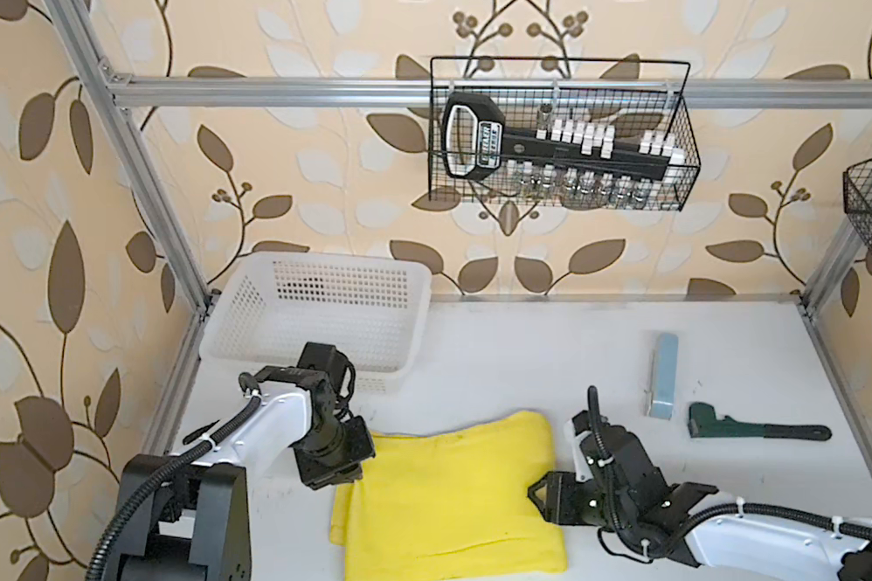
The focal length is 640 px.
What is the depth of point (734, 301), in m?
1.255
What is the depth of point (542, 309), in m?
1.236
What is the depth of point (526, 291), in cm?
126.0
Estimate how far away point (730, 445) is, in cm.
104.8
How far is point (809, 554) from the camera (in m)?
0.522
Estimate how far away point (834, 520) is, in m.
0.509
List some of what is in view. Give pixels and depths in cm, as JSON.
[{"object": "green pipe wrench", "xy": [704, 421], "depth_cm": 104.5}]
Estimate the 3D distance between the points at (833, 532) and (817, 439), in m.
0.580
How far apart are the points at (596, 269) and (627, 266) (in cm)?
5.9
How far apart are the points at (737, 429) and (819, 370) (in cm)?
22.6
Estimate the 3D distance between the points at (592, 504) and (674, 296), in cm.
63.8
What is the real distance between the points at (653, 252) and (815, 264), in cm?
31.0
